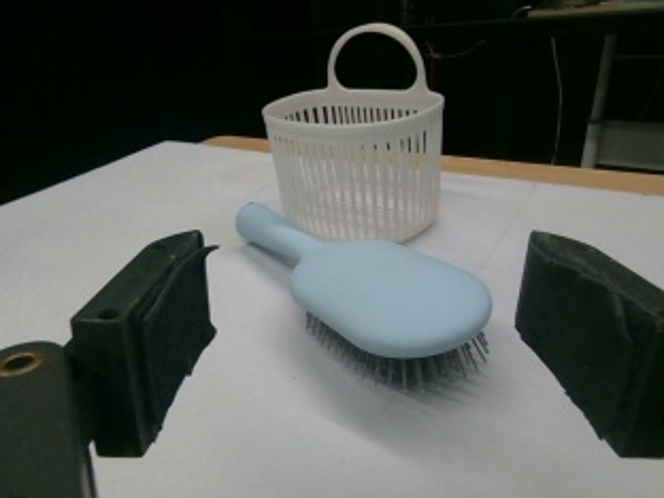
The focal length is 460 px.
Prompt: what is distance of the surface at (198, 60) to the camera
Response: 1121 mm

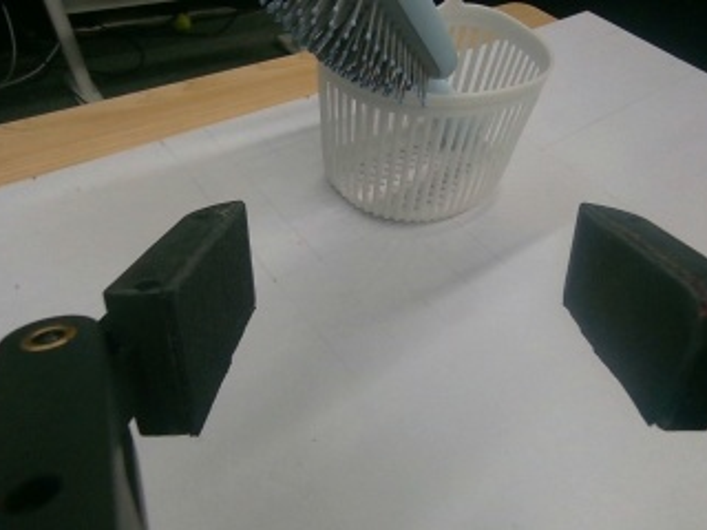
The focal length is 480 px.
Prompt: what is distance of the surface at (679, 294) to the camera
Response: 73 mm

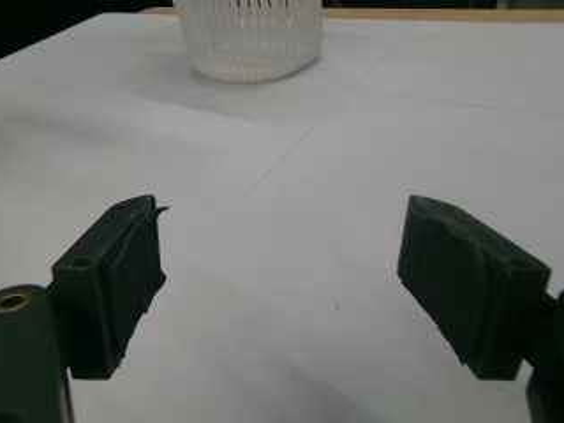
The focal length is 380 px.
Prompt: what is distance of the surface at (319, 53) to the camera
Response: 349 mm

